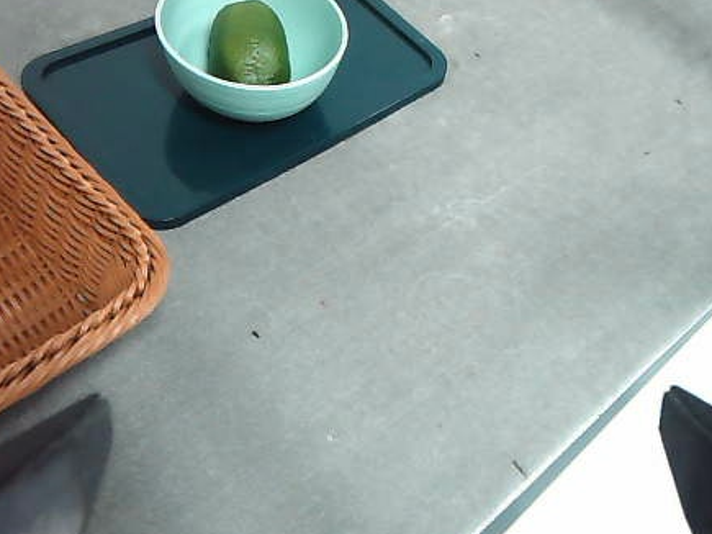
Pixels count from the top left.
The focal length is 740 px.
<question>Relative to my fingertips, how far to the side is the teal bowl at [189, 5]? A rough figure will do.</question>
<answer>0.13 m to the left</answer>
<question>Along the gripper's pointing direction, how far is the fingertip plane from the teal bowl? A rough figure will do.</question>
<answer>0.41 m</answer>
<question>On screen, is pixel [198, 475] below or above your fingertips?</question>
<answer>Below</answer>
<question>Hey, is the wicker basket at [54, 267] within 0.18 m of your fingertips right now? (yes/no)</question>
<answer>No</answer>
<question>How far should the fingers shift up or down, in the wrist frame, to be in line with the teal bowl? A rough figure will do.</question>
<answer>0.04 m up</answer>
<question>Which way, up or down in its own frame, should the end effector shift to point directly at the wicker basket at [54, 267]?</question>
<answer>Down</answer>
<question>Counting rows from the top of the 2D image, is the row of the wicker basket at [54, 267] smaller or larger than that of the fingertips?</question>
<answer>Smaller</answer>
